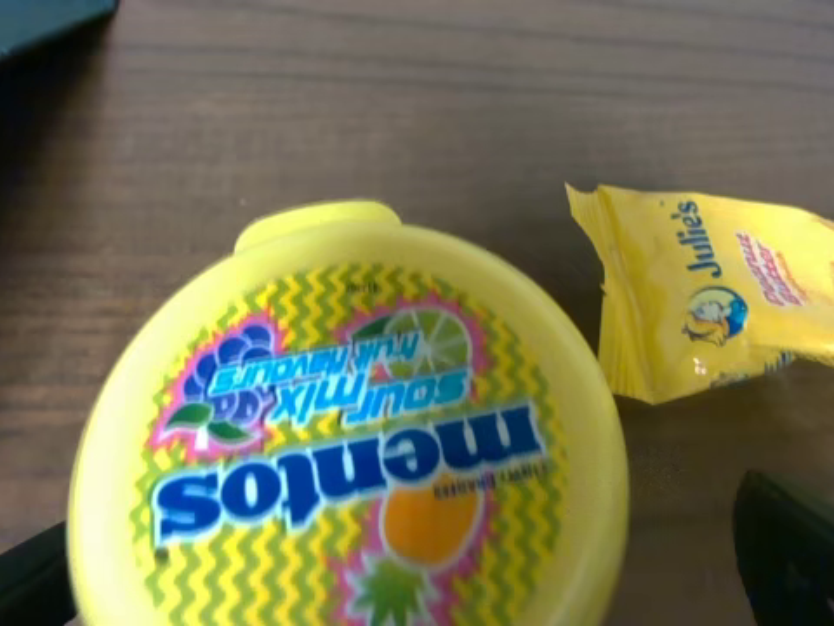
Relative to the jaws, the side-to-side position of the container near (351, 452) is 10 millimetres to the left.
The distance from the camera to the container is 59 millimetres.
The vertical component of the container's offset from the gripper axis, in the wrist image, is 33 millimetres up.
